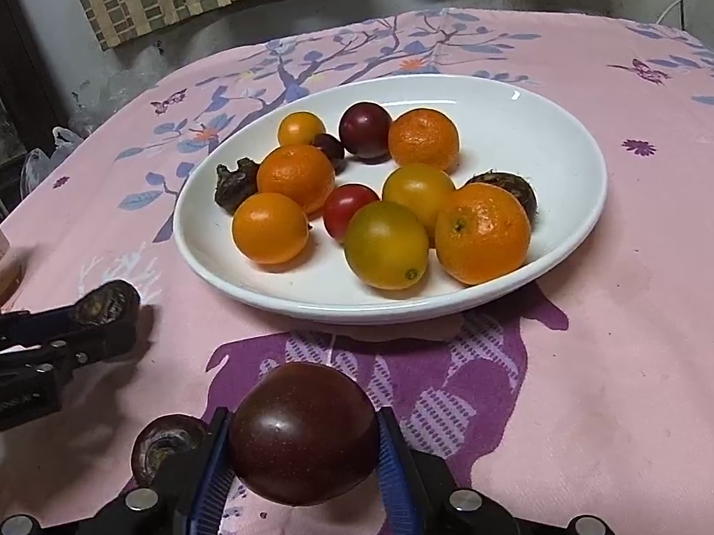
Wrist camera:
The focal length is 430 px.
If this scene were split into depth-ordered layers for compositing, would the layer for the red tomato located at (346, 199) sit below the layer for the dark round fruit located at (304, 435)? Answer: yes
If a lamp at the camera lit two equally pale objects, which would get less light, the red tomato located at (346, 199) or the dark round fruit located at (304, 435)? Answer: the red tomato
